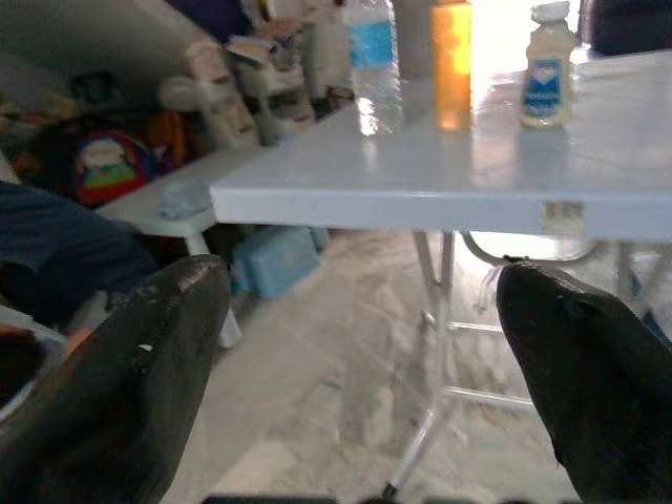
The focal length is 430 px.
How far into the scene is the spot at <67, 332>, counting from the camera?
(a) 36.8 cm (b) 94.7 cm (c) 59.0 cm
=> (b)
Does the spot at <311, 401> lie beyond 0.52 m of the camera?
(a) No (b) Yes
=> (b)
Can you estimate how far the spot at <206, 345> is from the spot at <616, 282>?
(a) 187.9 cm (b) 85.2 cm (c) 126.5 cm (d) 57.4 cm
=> (b)
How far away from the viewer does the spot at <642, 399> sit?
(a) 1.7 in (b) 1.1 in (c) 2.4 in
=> (c)
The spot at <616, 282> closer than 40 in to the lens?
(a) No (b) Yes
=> (b)
